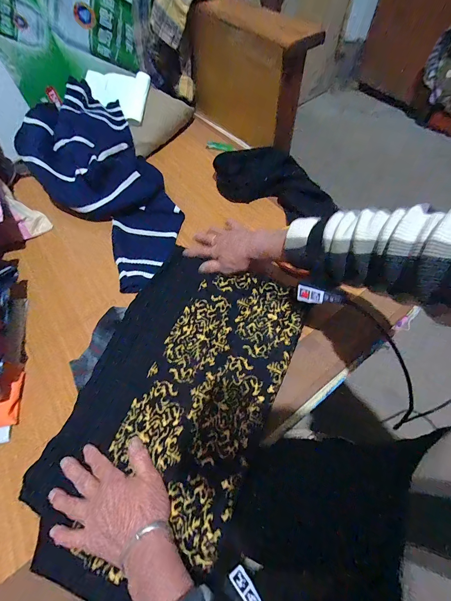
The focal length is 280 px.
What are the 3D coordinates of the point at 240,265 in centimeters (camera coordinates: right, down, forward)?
(2.5, -6.0, 46.6)

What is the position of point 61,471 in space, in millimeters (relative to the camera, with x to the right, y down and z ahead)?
(-219, 229, 368)

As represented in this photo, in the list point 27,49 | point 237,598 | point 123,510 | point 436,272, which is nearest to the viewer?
point 436,272

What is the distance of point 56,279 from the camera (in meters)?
0.548

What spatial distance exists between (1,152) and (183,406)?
808mm

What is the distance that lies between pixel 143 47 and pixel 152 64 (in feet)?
0.129

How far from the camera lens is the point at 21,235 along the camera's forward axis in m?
0.590

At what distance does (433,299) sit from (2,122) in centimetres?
97.5

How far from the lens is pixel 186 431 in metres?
0.369

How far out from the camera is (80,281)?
54.3 cm

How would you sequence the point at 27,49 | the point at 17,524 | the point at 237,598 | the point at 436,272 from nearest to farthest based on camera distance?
the point at 436,272 < the point at 237,598 < the point at 17,524 < the point at 27,49

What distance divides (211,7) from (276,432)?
846mm

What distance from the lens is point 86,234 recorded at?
1.964ft

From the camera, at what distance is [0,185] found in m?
0.607

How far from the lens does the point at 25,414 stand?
430mm

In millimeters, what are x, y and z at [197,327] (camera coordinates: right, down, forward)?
(-47, 45, 460)

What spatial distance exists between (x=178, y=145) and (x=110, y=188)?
0.248m

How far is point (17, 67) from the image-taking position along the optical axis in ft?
2.137

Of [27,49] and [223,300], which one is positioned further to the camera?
[27,49]

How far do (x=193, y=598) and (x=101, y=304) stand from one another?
16.71 inches

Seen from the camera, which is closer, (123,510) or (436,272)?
(436,272)

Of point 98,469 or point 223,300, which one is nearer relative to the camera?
point 98,469

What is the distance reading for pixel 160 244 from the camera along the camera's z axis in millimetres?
572
